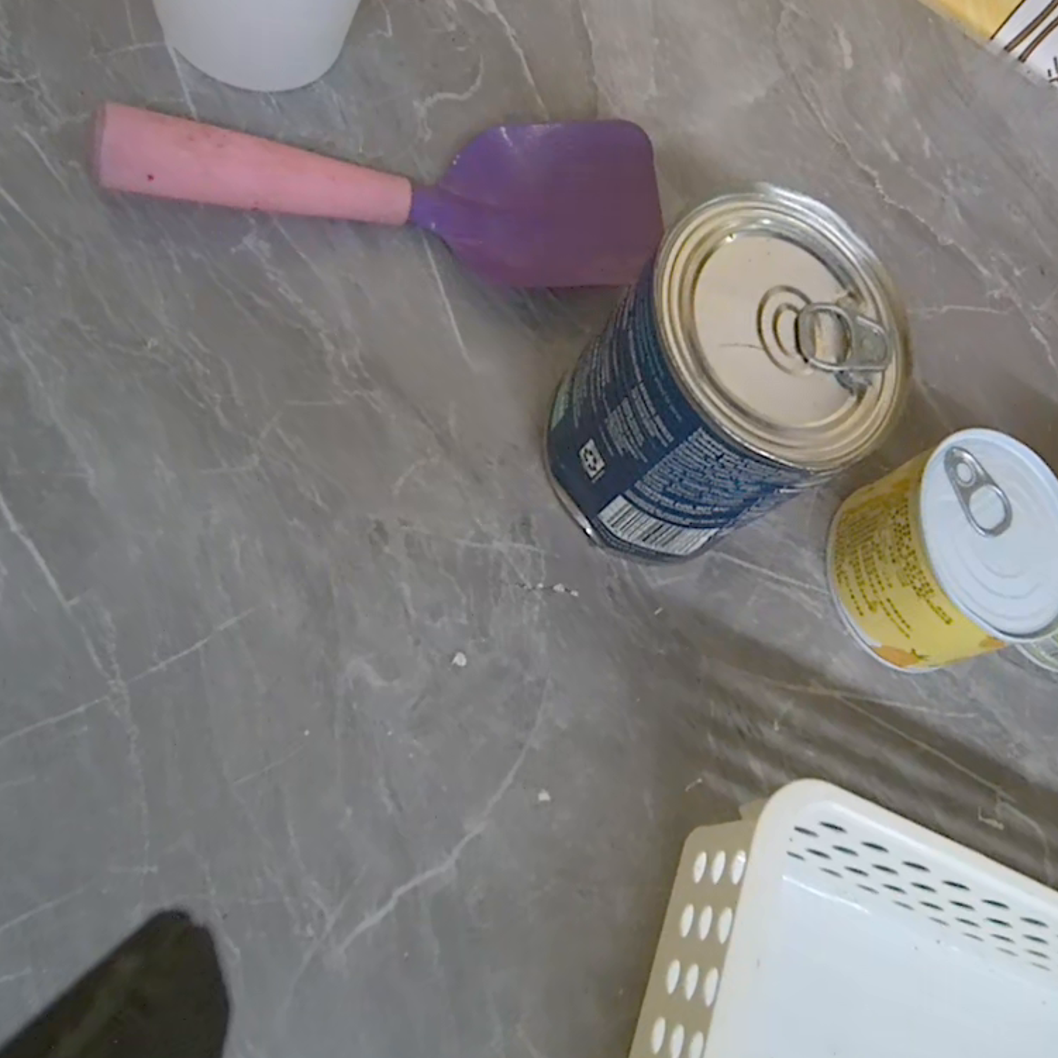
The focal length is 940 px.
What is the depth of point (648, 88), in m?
0.435
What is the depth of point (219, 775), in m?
0.277
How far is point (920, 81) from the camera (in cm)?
51.3
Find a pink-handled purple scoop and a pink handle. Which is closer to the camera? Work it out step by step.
Pink-handled purple scoop: pixel (547, 216), depth ≈ 37.3 cm
Pink handle: pixel (161, 157), depth ≈ 30.0 cm
Compare the depths: 30.0 < 37.3
Answer: pink handle
